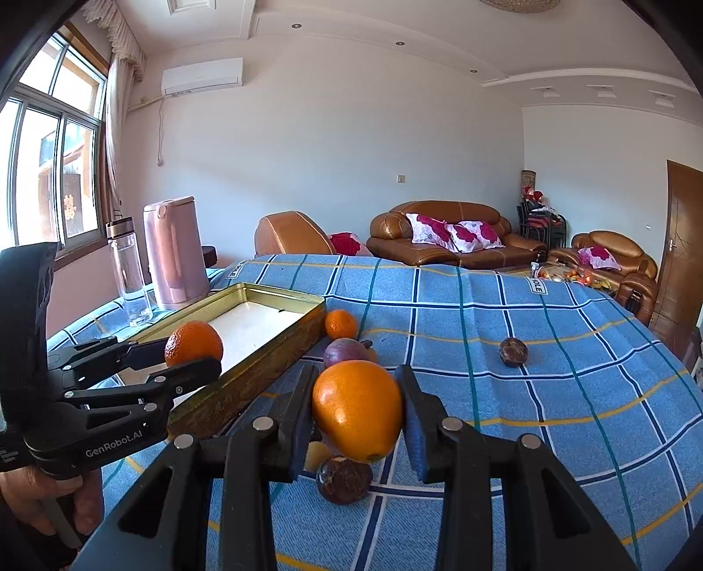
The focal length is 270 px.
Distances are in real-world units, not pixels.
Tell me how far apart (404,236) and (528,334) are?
7.637 ft

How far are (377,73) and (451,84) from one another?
1.132 m

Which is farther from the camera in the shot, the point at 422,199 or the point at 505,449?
the point at 422,199

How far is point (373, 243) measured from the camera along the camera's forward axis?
106.31 inches

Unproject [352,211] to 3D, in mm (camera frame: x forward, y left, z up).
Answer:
(2751, 25, 959)

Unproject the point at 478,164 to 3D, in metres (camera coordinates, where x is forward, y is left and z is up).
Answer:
(3.131, -1.726, 1.921)

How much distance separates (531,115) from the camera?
2.954m

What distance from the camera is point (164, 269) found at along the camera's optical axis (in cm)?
41.3

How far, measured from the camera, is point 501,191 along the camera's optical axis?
11.324 feet

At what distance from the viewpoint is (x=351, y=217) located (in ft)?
9.095

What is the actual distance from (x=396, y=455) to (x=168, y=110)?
2.994 meters

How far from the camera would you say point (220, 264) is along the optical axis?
7.955 feet

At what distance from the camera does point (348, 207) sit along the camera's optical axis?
2719 millimetres

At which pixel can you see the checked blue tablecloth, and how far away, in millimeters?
(549, 374), 273 millimeters

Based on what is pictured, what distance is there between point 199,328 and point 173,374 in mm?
43

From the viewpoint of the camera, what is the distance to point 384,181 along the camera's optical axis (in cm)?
275.6

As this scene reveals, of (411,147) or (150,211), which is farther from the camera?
(411,147)

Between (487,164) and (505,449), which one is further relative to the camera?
(487,164)
